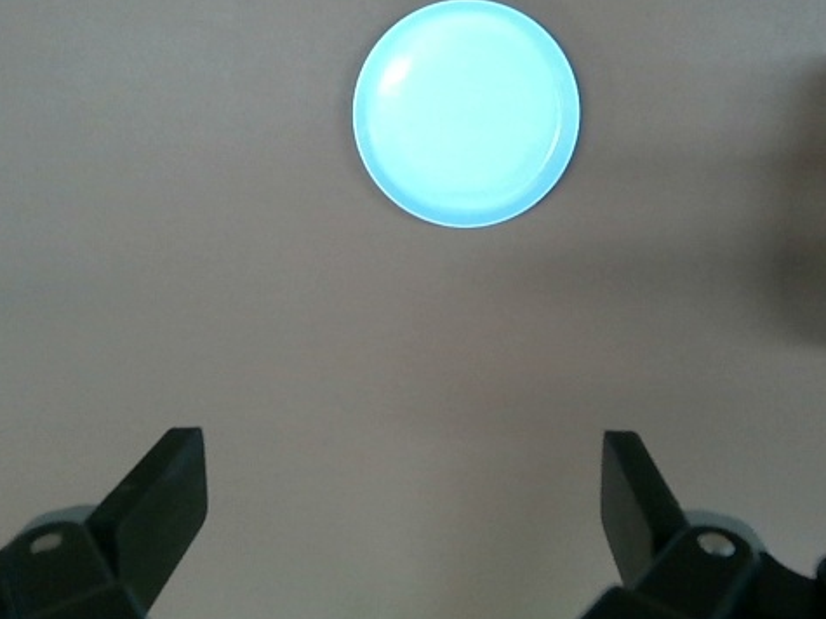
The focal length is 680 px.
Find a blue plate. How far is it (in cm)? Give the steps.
Position in the image: (465, 93)
Opposite edges: (386, 193), (546, 33)
Size in the image = sqrt((546 - 386)^2 + (193 - 33)^2) = 226 px
Real size ≈ 18.5 cm
Distance = focal length * real size / size in the image = 680 * 18.5 / 226 = 55.7 cm
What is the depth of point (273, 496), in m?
0.630
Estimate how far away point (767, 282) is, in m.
0.586
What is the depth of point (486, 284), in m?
0.592
